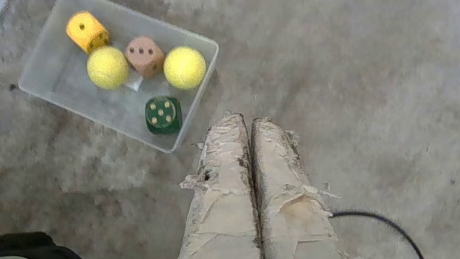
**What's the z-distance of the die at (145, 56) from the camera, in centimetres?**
59.5cm

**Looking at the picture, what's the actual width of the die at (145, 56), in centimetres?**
6.4cm

